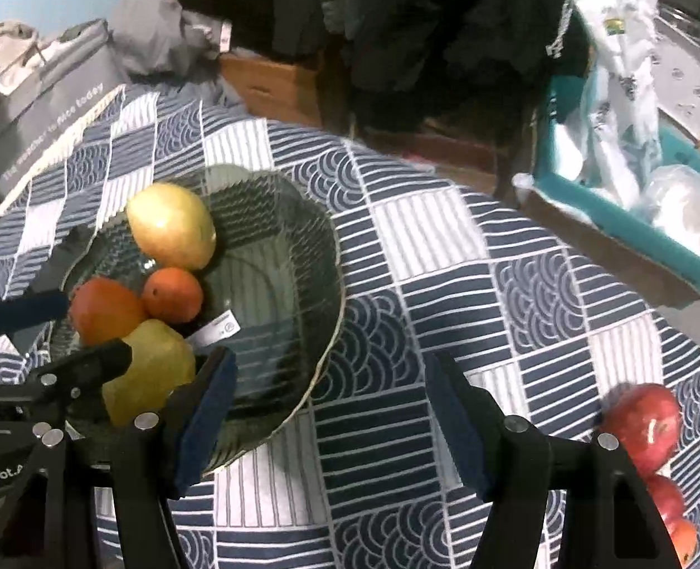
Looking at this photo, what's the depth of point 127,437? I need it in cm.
6.4cm
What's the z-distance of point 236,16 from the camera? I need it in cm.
67.8cm
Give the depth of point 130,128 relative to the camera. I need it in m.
0.357m
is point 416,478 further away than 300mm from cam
no
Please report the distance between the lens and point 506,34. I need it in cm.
35.3cm
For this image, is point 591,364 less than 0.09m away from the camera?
no
